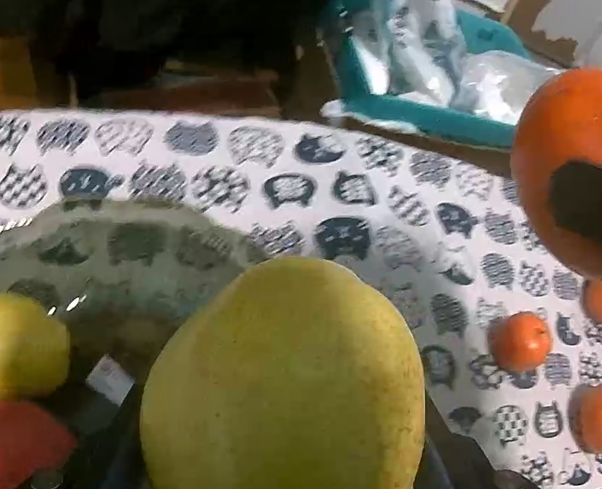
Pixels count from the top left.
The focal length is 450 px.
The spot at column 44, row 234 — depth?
Approximately 28 centimetres.
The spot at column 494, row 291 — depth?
Approximately 36 centimetres.
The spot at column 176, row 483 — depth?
Approximately 7 centimetres.
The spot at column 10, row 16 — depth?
Approximately 42 centimetres.
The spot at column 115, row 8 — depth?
Approximately 42 centimetres.
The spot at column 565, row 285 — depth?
Approximately 40 centimetres.
